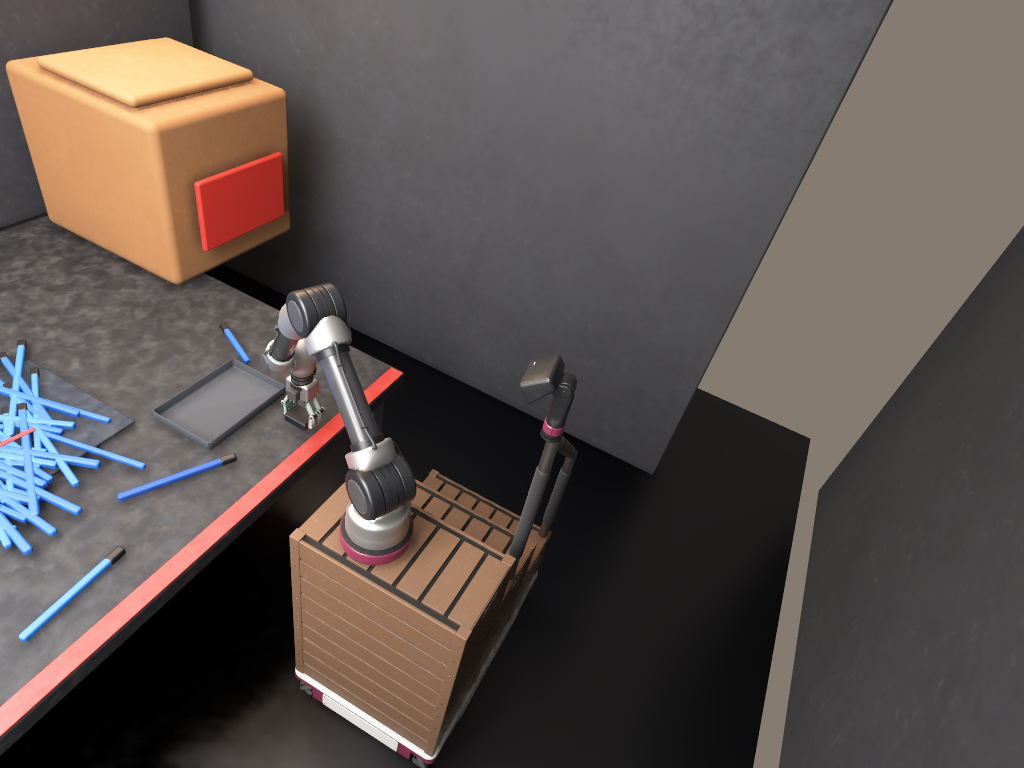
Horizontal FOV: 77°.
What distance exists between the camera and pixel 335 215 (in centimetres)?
321.4

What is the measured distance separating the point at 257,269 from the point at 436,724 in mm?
2774

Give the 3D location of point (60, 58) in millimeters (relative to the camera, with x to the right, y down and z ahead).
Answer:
(-1517, -1094, 2182)

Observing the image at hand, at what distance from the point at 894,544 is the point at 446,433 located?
6.188 ft

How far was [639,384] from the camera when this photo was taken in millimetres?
2938

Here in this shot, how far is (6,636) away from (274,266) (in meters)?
2.514

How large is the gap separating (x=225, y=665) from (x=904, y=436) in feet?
8.554

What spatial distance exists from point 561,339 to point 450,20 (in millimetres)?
1369

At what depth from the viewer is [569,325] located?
9.641 feet

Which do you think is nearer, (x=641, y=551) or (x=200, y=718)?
(x=200, y=718)

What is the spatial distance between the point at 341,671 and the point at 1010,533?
178.7 centimetres

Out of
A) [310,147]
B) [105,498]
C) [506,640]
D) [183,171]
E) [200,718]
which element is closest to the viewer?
[105,498]

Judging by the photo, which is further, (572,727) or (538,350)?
(538,350)

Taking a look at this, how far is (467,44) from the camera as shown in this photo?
2.470 meters

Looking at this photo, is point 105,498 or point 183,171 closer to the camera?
point 105,498

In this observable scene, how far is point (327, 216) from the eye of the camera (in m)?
3.241

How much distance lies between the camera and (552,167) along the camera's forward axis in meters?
2.578

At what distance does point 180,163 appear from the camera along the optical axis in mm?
2182

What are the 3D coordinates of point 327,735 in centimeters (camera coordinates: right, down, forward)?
(-58.1, 110.7, 204.5)

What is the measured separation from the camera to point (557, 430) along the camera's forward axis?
1468 millimetres

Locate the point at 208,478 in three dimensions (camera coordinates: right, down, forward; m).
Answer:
(-0.850, 0.265, 1.818)

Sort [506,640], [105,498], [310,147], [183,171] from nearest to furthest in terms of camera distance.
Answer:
[105,498], [183,171], [506,640], [310,147]

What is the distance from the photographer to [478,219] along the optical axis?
2.858 meters
